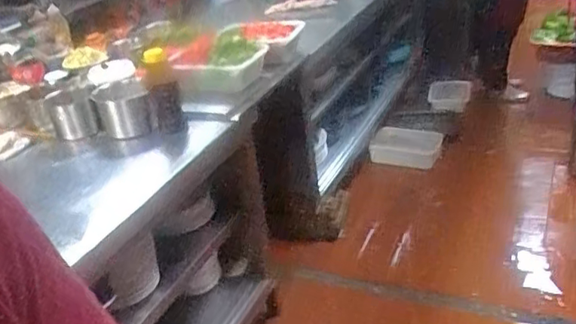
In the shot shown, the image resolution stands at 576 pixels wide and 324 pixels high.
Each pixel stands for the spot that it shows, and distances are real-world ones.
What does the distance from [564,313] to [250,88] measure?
132.8 cm

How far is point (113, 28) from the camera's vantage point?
210.0 cm

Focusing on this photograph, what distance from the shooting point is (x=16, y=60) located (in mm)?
1748

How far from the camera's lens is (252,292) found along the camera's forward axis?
1.603m

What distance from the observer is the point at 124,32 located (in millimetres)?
2000

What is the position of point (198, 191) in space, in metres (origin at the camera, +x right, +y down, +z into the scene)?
(-0.225, 0.075, 1.491)

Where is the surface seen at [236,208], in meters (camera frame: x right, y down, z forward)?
(-0.135, 0.121, 1.543)

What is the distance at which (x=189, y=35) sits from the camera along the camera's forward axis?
181.9cm

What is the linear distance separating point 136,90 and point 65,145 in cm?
23.2

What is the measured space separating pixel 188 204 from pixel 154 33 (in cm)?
86.8

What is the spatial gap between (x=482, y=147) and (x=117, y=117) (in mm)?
988

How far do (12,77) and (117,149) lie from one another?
47.5 cm

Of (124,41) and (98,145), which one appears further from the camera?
(124,41)

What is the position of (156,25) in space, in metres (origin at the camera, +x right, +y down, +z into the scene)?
(-0.480, -0.497, 2.158)

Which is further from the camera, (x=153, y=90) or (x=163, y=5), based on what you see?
(x=163, y=5)

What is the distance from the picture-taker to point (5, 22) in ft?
8.024

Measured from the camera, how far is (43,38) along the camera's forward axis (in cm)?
200.0

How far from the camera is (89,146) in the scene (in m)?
1.453

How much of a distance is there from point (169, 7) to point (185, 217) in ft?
3.291

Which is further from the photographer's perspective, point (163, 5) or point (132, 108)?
point (163, 5)

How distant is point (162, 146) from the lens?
142.6 centimetres

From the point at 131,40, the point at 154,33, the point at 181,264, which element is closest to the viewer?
the point at 181,264

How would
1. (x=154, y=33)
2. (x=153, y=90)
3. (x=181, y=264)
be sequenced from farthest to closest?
(x=154, y=33)
(x=181, y=264)
(x=153, y=90)
